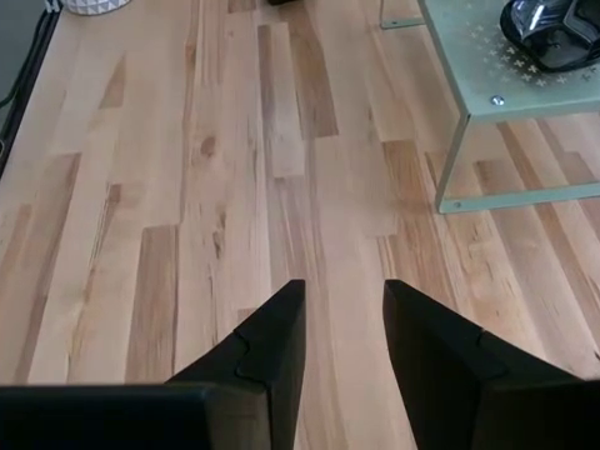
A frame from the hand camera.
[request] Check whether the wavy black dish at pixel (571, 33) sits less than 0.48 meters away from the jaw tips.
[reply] yes
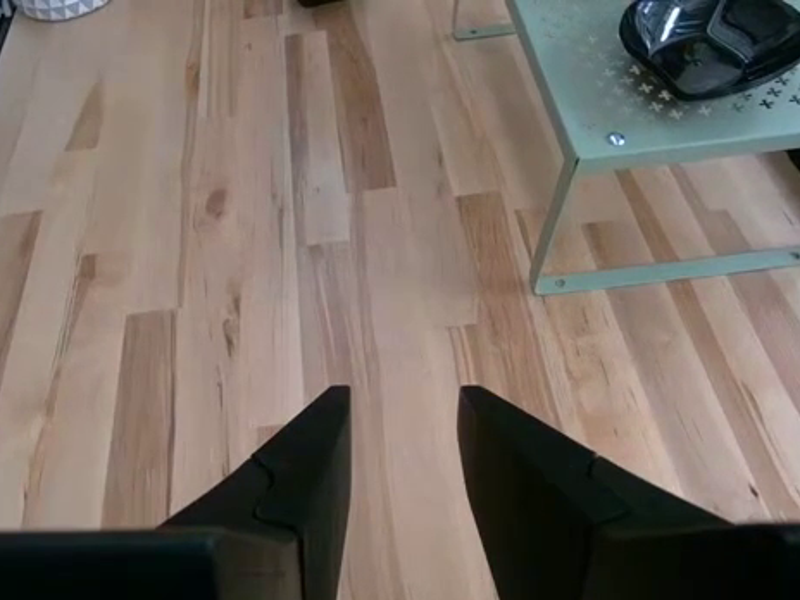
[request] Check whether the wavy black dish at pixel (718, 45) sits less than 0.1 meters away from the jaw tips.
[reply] no
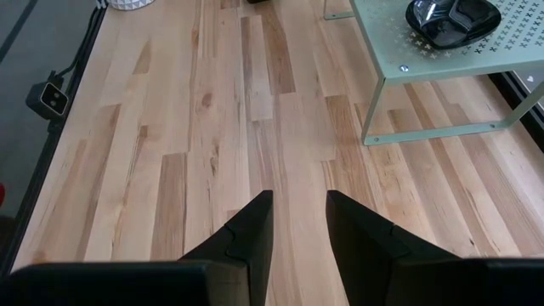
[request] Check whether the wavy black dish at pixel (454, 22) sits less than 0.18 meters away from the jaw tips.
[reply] no
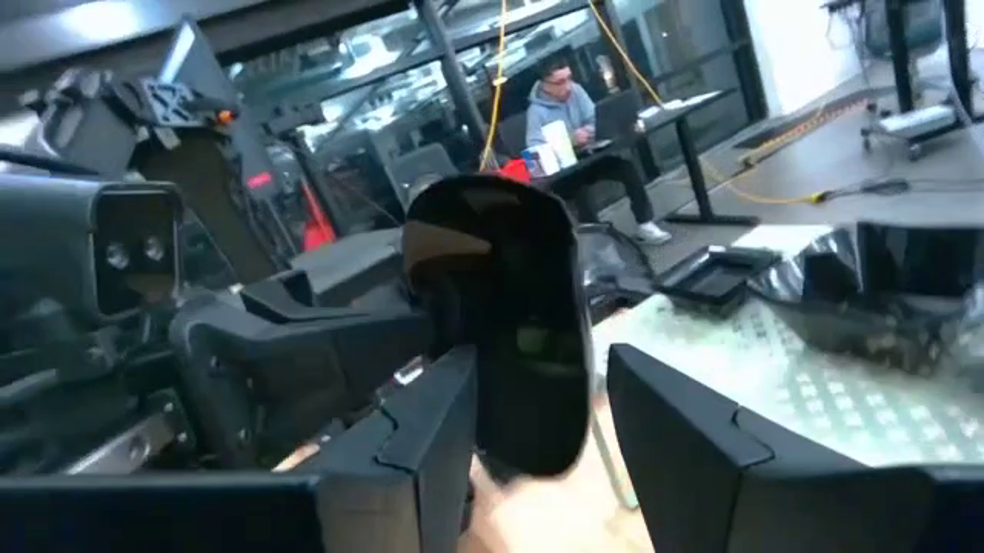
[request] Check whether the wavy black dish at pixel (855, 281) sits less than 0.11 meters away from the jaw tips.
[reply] no
